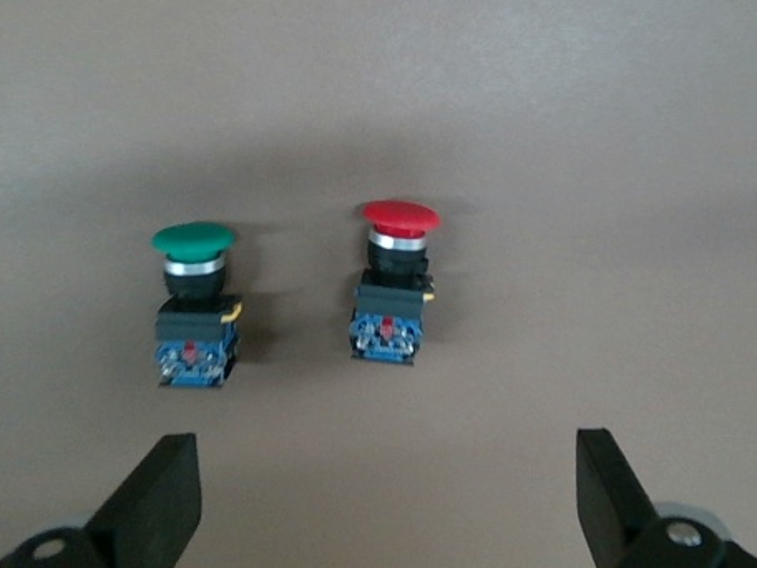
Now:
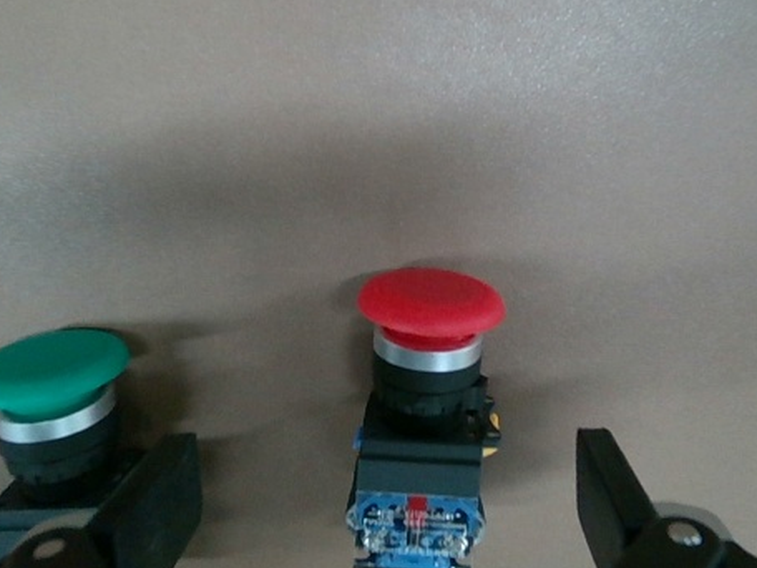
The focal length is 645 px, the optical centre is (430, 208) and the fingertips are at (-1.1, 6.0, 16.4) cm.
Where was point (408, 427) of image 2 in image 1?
[384, 279]
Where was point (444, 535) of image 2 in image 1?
[400, 341]
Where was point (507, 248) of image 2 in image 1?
[444, 192]
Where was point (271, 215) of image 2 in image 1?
[314, 168]
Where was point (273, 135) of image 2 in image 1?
[318, 124]
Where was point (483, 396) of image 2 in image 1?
[426, 268]
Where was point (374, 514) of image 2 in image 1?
[364, 326]
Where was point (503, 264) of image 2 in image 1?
[442, 201]
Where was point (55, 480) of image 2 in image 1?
[193, 298]
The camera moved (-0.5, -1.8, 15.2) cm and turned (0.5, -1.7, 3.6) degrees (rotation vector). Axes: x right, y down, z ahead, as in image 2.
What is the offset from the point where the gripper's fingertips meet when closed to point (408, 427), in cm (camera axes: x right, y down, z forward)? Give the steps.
Match in image 1: (384, 279)
Lens distortion: small
With the camera's turn undone = (384, 279) rotated by (-0.5, 1.7, -3.6) degrees = (408, 287)
Shift in y = 287 - 427 = -140 px
Pixels from centre = 287 - 208 = 79 px
Depth = (focal length × move down - pixels from centre × move ahead) / shift = (645 × (-1.8) - 79 × 15.2) / (-140) = (-1161 - 1200.8) / (-140) = -2361.8 / (-140) = 16.9 cm
Right of the camera = (x - centre x) × depth / focal length = (408 - 430) × 16.9 / 645 = -0.6 cm
Down from the camera = (y - centre y) × depth / focal length = (427 - 208) × 16.9 / 645 = 5.7 cm
From the fingertips = (right, down, depth) - fingertips = (-0.6, 5.7, 16.9) - (-1.1, 6.0, 16.4) = (0.5, -0.3, 0.5) cm
Between the fingers? maybe
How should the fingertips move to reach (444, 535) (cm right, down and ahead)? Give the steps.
Match in image 1: (400, 341)
Lens distortion: small
With the camera's turn undone = (400, 341) rotated by (-0.5, 1.7, -3.6) degrees = (428, 348)
Shift in y = 348 - 535 = -187 px
Pixels from centre = 348 - 208 = 140 px
Depth = (focal length × move down - pixels from centre × move ahead) / shift = (645 × (-1.8) - 140 × 15.2) / (-187) = (-1161 - 2128) / (-187) = -3289 / (-187) = 17.6 cm
Right of the camera = (x - centre x) × depth / focal length = (444 - 430) × 17.6 / 645 = 0.4 cm
Down from the camera = (y - centre y) × depth / focal length = (535 - 208) × 17.6 / 645 = 8.9 cm
From the fingertips = (right, down, depth) - fingertips = (0.4, 8.9, 17.6) - (-1.1, 6.0, 16.4) = (1.5, 2.9, 1.2) cm
Between the fingers? no
